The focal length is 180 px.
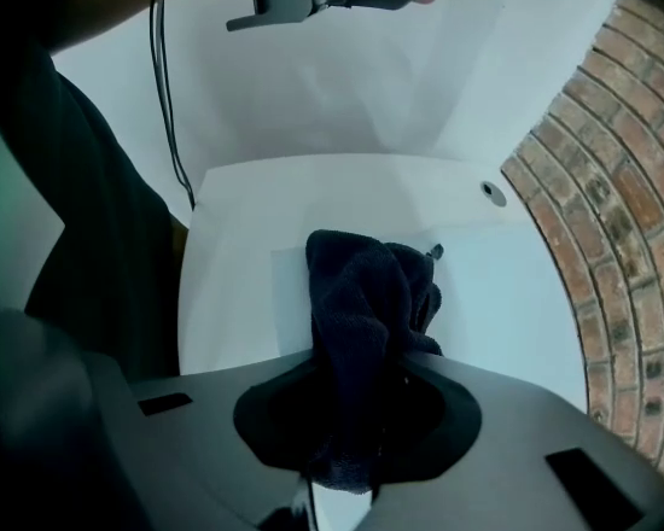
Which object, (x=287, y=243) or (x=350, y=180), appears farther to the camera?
(x=350, y=180)

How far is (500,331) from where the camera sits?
0.167 meters

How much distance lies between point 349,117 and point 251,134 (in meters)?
0.154

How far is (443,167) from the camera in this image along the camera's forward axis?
0.909 ft

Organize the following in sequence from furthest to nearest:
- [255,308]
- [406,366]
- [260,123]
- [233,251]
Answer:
[260,123]
[233,251]
[255,308]
[406,366]

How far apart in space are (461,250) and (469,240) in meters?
0.026

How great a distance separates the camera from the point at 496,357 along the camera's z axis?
0.154m

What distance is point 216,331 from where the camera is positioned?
0.554ft

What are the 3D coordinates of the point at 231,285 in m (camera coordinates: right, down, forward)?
(-0.108, 0.022, 0.187)

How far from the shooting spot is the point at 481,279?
0.634ft

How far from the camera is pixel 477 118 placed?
207mm

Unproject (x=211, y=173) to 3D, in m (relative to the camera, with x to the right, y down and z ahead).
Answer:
(-0.196, -0.144, 0.252)

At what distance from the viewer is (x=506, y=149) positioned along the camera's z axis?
0.812 feet

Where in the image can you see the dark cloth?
(367, 302)

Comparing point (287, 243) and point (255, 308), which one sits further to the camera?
point (287, 243)

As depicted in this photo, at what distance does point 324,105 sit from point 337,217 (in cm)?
17.3

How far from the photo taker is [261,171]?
252mm

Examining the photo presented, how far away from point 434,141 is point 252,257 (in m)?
0.353
